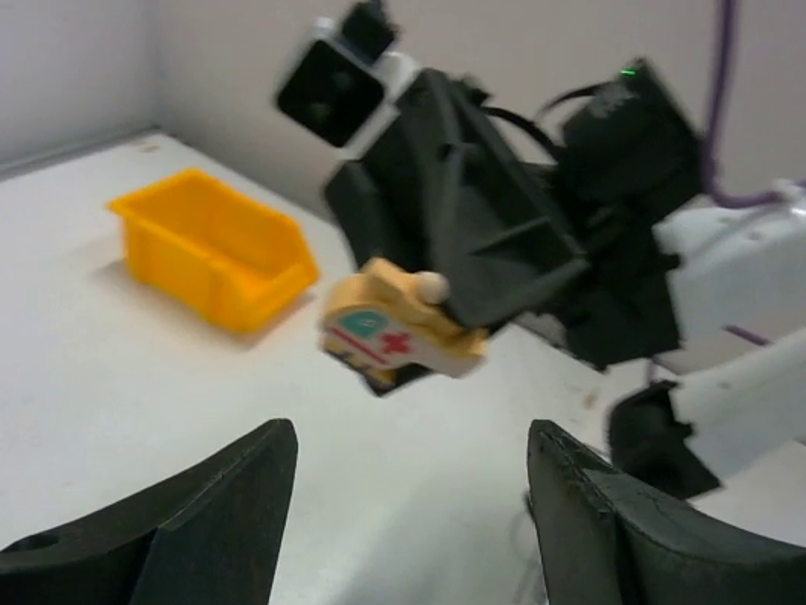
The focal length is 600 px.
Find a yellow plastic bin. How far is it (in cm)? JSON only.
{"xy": [263, 260], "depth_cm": 67.3}
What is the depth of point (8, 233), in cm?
60.0
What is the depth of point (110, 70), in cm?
73.4
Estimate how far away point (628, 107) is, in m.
0.255
